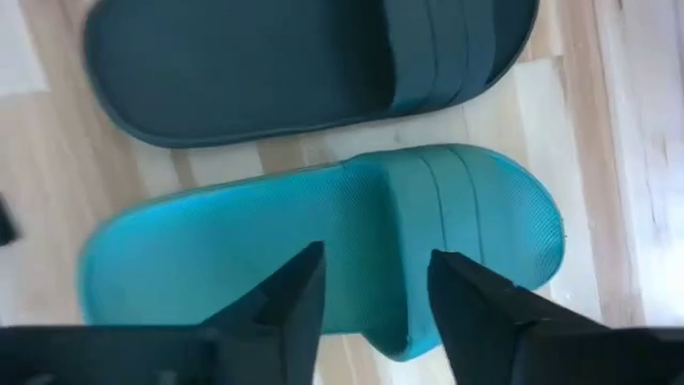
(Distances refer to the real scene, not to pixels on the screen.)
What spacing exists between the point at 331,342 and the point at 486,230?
0.122 meters

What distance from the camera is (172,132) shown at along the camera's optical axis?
0.529 feet

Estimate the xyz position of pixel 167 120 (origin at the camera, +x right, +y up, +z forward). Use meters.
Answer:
(-0.082, 0.034, 0.160)

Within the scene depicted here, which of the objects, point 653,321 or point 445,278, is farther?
point 653,321

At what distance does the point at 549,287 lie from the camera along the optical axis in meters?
0.263

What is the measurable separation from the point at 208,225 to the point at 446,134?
15.7 centimetres

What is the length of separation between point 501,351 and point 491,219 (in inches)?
4.93

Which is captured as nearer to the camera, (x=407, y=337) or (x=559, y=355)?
(x=559, y=355)

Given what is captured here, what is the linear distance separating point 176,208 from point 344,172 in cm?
8.2

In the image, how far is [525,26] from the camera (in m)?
0.204

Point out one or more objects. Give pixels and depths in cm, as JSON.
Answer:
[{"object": "black slide", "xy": [279, 64], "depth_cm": 17.1}, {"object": "teal slide", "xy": [289, 230], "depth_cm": 17.8}]

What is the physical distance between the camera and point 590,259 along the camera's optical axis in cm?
27.1

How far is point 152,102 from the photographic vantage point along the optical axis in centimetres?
15.8

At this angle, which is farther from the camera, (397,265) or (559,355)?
(397,265)

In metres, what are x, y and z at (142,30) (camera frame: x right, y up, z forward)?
(-0.091, 0.074, 0.155)

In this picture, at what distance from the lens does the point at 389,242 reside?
16.5 cm

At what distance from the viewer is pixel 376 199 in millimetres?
168

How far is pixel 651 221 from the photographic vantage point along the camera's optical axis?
0.284m
